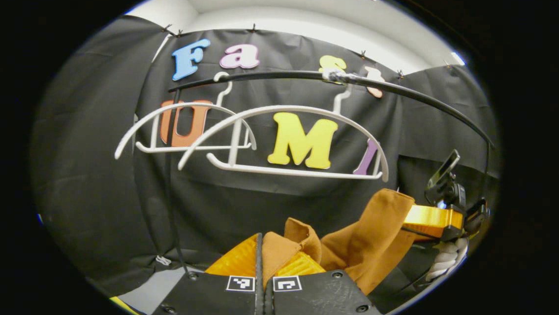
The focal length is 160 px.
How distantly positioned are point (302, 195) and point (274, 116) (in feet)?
1.55

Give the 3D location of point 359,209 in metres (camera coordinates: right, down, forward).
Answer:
(0.505, 0.357, 0.848)

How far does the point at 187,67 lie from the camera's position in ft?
2.06

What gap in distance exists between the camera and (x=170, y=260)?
76.2 cm

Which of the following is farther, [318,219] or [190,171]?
[318,219]

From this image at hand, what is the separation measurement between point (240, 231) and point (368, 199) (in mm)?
793

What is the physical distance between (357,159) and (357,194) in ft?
0.75

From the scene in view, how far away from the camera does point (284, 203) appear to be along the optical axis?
788 millimetres

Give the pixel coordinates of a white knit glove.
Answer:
(448, 259)

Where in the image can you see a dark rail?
(394, 90)

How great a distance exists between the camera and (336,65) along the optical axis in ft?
2.40

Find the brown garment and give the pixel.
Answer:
(370, 241)

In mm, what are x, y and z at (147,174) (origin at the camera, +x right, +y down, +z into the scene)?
(-773, 99, 691)

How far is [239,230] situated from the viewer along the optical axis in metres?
0.78

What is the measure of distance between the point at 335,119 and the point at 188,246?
1247mm

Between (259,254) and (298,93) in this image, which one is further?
(298,93)

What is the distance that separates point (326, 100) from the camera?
0.76 metres

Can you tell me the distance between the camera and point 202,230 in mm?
749

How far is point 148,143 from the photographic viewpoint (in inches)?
25.89
